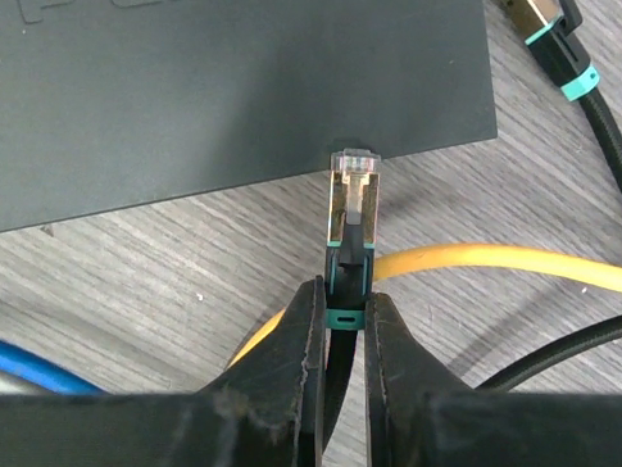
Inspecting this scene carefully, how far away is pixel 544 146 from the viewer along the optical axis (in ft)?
0.544

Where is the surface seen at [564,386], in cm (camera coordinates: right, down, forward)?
(8.8, 5.3, 18.4)

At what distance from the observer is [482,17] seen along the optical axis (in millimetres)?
135

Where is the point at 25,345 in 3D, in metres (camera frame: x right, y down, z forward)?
(-0.083, 0.033, 0.170)

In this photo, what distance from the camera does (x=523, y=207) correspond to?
0.170 metres

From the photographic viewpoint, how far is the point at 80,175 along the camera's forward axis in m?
0.136

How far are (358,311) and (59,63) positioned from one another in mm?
91

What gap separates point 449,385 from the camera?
8.2 centimetres

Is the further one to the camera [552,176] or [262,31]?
[552,176]

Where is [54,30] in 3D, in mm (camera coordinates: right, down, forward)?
(-58, -46, 130)

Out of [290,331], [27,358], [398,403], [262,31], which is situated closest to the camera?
[398,403]

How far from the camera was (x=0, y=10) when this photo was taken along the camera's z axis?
129 mm

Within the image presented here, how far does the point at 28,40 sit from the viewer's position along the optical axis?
0.428 ft

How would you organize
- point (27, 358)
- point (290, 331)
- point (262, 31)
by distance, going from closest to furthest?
point (290, 331)
point (262, 31)
point (27, 358)

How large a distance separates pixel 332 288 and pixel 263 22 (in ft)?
0.216

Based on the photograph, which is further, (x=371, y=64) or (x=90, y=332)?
(x=90, y=332)

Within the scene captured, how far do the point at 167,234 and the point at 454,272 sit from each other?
8.8cm

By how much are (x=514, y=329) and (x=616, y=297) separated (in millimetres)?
37

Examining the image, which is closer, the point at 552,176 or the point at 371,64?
the point at 371,64

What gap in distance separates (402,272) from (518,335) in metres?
0.053

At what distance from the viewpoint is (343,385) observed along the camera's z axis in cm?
13.8

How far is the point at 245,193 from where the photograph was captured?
0.538 ft

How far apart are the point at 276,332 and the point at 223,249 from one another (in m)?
0.064
